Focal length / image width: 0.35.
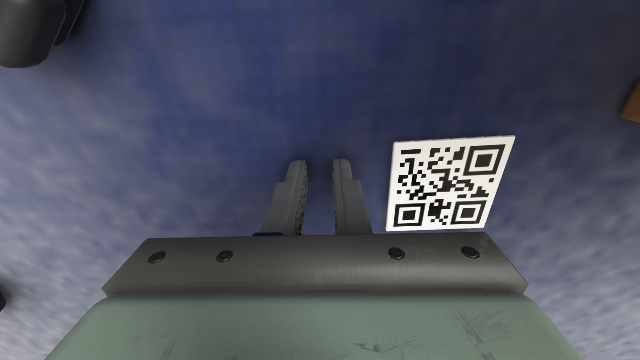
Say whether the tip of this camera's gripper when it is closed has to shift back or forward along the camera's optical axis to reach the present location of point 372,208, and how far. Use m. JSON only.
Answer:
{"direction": "forward", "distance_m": 0.019}

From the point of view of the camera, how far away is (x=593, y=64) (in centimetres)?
13.0

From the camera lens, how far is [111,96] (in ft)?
0.477

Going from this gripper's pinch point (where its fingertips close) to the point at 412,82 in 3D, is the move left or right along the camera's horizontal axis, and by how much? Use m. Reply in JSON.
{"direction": "right", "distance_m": 0.053}

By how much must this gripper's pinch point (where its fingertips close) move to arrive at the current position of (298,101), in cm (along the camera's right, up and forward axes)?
(-1.3, 4.2, -2.0)

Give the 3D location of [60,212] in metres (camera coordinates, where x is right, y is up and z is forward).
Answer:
(-0.207, -0.026, 0.192)

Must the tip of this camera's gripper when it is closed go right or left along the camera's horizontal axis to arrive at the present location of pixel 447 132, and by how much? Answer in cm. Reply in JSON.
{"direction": "right", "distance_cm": 8.0}

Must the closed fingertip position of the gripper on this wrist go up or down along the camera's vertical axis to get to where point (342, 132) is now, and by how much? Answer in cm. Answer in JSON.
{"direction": "up", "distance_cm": 2.5}

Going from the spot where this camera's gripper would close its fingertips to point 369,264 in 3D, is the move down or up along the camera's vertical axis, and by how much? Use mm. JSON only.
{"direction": "down", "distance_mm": 28}

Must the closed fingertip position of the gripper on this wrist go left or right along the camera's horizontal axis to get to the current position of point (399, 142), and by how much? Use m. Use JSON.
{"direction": "right", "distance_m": 0.051}

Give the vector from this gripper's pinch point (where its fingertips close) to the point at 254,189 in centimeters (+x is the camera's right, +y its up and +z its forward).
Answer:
(-4.8, -1.2, 1.3)

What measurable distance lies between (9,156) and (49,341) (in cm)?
27.7

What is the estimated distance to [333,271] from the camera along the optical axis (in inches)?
2.55

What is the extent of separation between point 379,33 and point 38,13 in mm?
140

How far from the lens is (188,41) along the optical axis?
13.0cm

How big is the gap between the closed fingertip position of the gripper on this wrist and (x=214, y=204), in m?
0.087

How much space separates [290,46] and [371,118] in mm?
61

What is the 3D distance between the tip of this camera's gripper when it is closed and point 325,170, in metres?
0.005

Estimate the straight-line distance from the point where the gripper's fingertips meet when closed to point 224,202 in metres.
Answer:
0.079

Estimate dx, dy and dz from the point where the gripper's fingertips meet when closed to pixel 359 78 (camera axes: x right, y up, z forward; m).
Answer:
(0.022, 0.053, -0.027)
